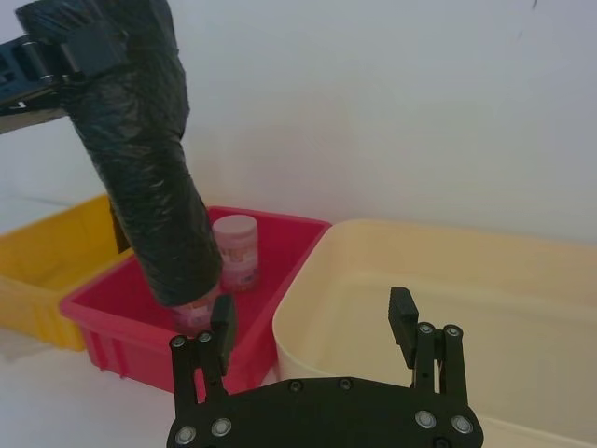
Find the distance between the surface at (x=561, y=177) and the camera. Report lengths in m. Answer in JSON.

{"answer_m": 0.395}

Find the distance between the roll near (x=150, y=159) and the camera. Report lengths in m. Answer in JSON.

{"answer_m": 0.178}

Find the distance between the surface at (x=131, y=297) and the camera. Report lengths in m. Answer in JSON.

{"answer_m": 0.369}

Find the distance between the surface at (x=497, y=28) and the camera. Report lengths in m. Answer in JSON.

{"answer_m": 0.361}

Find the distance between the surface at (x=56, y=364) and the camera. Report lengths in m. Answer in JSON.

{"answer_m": 0.329}

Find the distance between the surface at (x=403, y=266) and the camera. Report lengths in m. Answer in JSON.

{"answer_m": 0.437}

